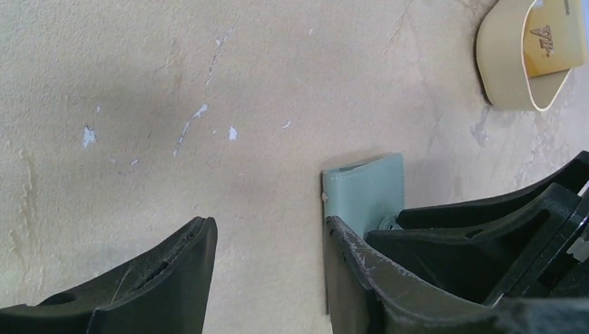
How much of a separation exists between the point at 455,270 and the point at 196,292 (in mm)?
151

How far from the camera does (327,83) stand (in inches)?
9.76

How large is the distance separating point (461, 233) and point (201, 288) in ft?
0.475

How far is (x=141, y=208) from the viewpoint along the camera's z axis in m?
0.183

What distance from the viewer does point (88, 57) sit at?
16.2 cm

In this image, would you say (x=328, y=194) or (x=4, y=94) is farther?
(x=328, y=194)

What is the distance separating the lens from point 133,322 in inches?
2.69

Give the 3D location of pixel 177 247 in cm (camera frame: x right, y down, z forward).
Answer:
(-3.2, 2.2, 10.6)

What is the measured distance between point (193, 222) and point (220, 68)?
98 millimetres

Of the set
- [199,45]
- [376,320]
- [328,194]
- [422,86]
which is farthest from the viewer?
[422,86]

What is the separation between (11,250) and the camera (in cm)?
15.3

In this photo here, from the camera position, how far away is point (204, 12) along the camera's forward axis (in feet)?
0.628

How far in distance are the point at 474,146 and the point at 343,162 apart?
177 mm

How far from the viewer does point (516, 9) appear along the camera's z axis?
327 mm

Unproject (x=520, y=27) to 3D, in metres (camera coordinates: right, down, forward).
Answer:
(0.184, -0.114, 0.316)

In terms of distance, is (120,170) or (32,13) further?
(120,170)

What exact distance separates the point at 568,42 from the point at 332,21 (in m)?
0.267

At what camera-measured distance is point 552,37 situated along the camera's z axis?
0.371 meters

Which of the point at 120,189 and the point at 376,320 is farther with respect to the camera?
the point at 120,189

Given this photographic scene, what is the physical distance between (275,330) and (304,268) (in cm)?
4.2

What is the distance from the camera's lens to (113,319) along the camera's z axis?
2.39 inches

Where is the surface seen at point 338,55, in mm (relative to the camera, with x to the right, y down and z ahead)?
(29, -72, 251)

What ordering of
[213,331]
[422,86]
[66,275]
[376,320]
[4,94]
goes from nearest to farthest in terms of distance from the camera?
[376,320]
[4,94]
[66,275]
[213,331]
[422,86]
